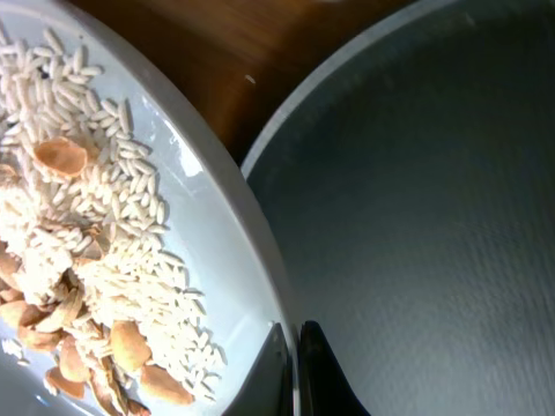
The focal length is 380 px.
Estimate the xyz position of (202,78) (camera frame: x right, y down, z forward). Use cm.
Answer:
(-4.2, -7.3, 21.4)

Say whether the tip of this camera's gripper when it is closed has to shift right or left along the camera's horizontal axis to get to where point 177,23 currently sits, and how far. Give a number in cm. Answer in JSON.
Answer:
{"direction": "left", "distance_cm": 6.0}

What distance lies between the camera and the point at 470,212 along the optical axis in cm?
18.9

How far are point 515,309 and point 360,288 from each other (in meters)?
0.085

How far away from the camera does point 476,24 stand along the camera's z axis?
164 millimetres

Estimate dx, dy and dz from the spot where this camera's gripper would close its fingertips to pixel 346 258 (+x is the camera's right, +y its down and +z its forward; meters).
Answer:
(0.035, -0.005, 0.121)

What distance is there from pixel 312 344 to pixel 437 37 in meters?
0.157

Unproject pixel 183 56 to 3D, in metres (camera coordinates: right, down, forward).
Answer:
(-0.053, -0.085, 0.214)

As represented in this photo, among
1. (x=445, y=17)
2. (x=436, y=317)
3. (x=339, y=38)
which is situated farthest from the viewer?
(x=436, y=317)

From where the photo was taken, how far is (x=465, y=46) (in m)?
0.168

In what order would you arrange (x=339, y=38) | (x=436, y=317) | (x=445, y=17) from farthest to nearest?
(x=436, y=317) → (x=339, y=38) → (x=445, y=17)

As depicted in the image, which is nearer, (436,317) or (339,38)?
(339,38)

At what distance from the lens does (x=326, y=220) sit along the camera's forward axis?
0.211 metres

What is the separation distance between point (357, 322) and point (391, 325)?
20 mm

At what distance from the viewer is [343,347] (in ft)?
0.767

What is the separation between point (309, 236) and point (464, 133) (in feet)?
0.322

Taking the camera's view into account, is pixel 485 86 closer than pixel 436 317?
Yes

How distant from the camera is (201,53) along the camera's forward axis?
21.1cm

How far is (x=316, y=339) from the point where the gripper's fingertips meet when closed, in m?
0.017

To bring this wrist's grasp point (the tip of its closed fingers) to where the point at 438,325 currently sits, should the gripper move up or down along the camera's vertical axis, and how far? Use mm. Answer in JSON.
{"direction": "down", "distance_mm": 34}

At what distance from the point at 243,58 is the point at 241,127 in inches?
1.46

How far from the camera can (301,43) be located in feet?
0.632

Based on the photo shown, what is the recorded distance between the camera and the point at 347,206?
0.674 feet

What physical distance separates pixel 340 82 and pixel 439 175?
0.069m

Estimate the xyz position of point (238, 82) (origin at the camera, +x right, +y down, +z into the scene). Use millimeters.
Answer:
(-21, -69, 209)

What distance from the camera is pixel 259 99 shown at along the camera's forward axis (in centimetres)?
20.8
